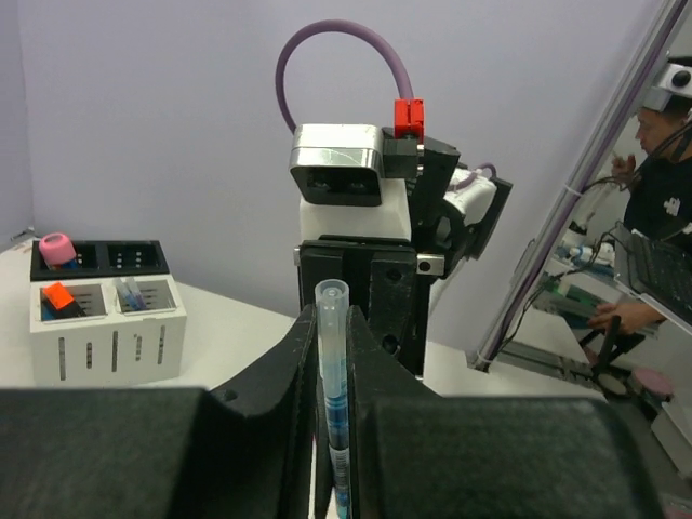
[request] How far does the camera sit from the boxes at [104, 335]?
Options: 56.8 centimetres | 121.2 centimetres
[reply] 56.8 centimetres
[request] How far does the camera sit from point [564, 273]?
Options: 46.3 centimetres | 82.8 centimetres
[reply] 82.8 centimetres
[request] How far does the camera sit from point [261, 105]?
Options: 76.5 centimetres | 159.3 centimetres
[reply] 76.5 centimetres
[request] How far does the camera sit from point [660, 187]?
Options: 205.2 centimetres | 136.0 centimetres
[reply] 136.0 centimetres
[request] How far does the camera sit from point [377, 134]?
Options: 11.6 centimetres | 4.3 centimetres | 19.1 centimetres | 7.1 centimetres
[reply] 19.1 centimetres
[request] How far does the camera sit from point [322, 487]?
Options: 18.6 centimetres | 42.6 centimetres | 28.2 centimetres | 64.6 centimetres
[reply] 18.6 centimetres
